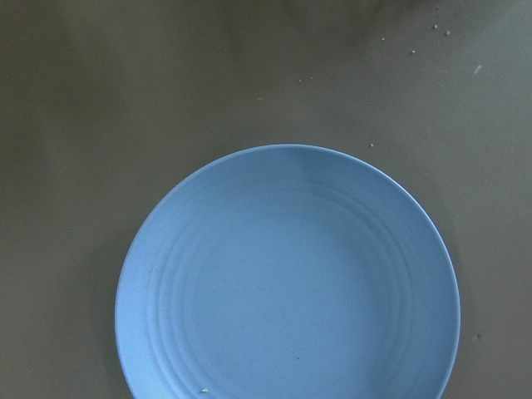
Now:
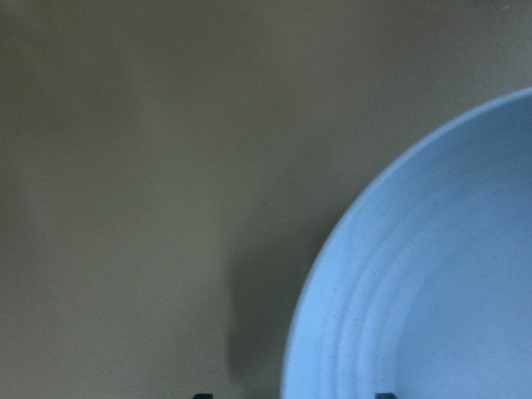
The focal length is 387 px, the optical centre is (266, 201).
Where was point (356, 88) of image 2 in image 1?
[178, 142]
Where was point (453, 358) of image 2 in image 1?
[226, 293]
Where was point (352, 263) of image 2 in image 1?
[165, 240]
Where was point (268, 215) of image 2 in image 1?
[126, 214]
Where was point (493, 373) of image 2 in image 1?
[247, 301]
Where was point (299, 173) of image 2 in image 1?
[145, 190]
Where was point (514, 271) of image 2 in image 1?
[259, 245]
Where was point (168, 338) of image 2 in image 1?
[65, 286]
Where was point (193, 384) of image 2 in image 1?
[79, 313]
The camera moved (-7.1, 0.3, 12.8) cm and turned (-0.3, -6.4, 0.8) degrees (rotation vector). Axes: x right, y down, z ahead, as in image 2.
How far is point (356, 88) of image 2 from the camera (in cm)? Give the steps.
Match in image 1: (178, 142)
Lens distortion: small
With the camera's turn undone = (178, 142) rotated by (0.3, 6.4, -0.8) degrees = (222, 142)
Parallax in x = 222 - 356 = -134 px
Pixels from centre = 222 - 266 = -44 px
Depth = (focal length * move right - pixels from centre * move ahead) / parallax = (387 * (-7.1) - (-44) * 12.8) / (-134) = (-2747.7 - (-563.2)) / (-134) = -2184.5 / (-134) = 16.3 cm
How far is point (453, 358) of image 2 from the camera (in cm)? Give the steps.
Match in image 1: (226, 293)
Lens distortion: small
With the camera's turn undone = (226, 293) rotated by (0.3, 6.4, -0.8) degrees = (271, 291)
Parallax in x = 271 - 453 = -182 px
Pixels from centre = 271 - 266 = 5 px
Depth = (focal length * move right - pixels from centre * move ahead) / parallax = (387 * (-7.1) - 5 * 12.8) / (-182) = (-2747.7 - 64) / (-182) = -2811.7 / (-182) = 15.4 cm
